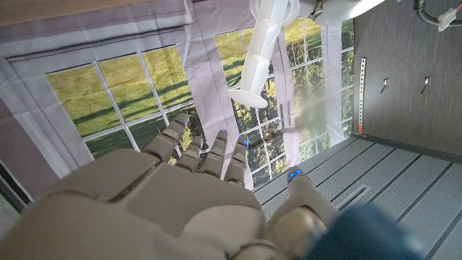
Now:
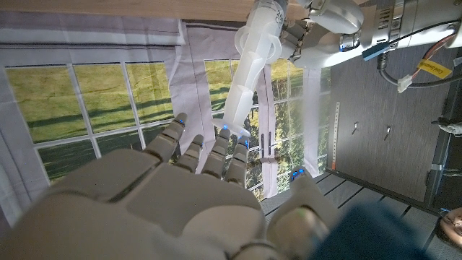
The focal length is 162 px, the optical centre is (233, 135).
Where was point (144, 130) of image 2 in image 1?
[167, 115]
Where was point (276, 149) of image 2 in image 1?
[296, 118]
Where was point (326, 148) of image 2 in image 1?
[351, 111]
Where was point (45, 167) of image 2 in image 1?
[93, 156]
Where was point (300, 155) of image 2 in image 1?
[322, 121]
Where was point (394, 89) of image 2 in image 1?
[435, 31]
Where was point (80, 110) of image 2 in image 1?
[111, 103]
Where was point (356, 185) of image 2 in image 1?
[387, 148]
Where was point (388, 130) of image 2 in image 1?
[425, 81]
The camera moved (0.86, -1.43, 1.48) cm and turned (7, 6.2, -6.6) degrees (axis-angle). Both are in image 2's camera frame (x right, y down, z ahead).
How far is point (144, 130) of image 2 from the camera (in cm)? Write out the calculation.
Same point in image 1: (167, 115)
Lens distortion: small
Without the rotation = (167, 115) rotated by (-7, -6.2, 6.6) degrees = (148, 126)
Disparity in x = 148 - 144 = 4 px, too small to triangulate
Depth by eye ≈ 57.8 cm
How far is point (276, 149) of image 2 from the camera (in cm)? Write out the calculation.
Same point in image 1: (296, 118)
Lens distortion: small
Without the rotation = (296, 118) rotated by (-7, -6.2, 6.6) degrees = (277, 144)
Disparity in y = 144 - 149 = -5 px, too small to triangulate
Depth by eye ≈ 88.1 cm
